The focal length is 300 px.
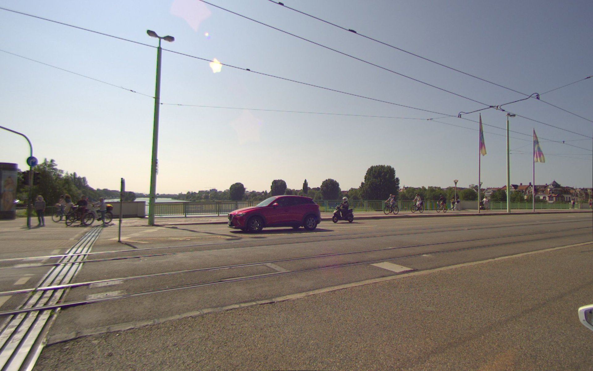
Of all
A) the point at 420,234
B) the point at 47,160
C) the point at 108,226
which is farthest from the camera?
the point at 47,160

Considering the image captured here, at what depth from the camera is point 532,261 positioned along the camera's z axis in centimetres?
661

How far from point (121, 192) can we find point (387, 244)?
324 inches

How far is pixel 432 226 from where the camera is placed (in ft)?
43.4

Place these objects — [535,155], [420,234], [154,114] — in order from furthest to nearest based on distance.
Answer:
1. [535,155]
2. [154,114]
3. [420,234]

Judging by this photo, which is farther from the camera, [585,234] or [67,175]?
[67,175]

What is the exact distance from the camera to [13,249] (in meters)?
7.54

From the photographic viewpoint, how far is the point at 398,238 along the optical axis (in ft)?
31.7

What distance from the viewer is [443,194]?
3111 cm

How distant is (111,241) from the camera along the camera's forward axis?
355 inches

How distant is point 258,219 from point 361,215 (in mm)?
11714

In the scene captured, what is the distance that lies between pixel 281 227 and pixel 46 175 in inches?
1730

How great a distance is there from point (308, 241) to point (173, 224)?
9463mm

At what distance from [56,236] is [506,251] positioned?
13869 millimetres

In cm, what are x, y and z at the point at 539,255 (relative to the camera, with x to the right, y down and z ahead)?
(573, 155, 725)

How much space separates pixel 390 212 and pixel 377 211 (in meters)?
0.94

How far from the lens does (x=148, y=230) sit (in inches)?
496

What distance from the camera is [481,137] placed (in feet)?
103

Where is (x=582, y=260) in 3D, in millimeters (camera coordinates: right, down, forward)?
(6468, 1587, 6921)

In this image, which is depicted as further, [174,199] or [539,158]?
[539,158]

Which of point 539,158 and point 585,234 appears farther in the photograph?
point 539,158

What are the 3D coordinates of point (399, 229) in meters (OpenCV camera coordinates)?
(3.94, 1.58, 11.93)

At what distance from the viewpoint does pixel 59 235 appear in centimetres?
1097
